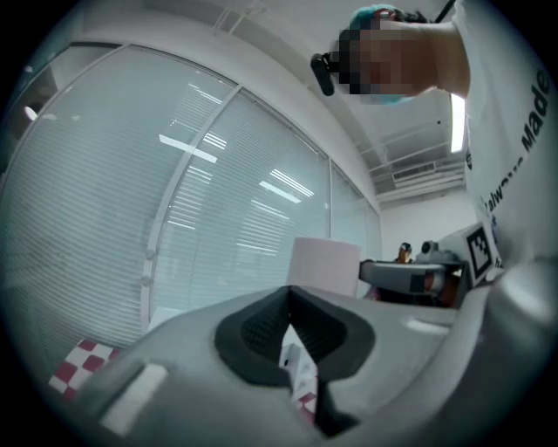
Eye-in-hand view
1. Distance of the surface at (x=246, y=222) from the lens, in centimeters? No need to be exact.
75 cm
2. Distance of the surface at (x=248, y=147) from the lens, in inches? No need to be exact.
33 in
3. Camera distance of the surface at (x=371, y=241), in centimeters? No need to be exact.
223 cm
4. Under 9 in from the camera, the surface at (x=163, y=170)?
No
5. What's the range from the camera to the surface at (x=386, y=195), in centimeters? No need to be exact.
282 cm
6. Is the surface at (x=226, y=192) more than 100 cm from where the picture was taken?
No
